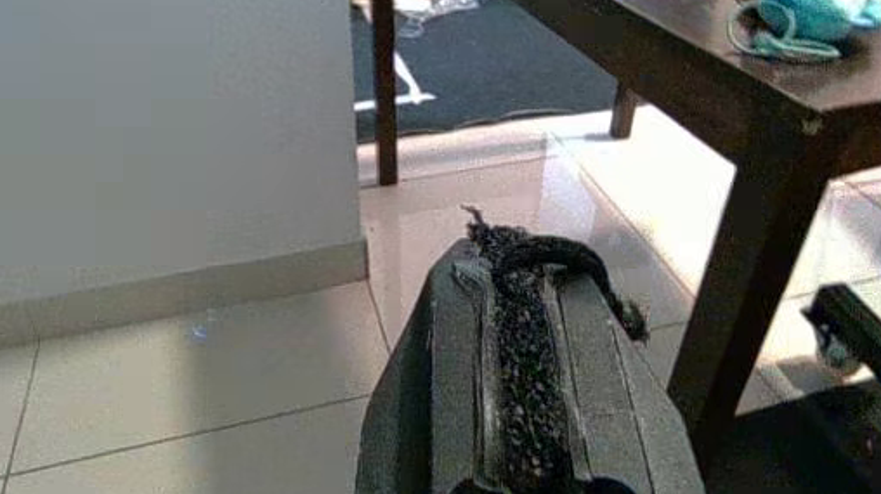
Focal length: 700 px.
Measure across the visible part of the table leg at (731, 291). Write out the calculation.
True size ≈ 5.2 cm
Opposite edges: (704, 281), (775, 307)
Size in pixels = √((775 - 704)² + (307 - 281)²) = 76 px
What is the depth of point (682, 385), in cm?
55.7
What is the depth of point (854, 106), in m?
0.41
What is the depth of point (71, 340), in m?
1.11
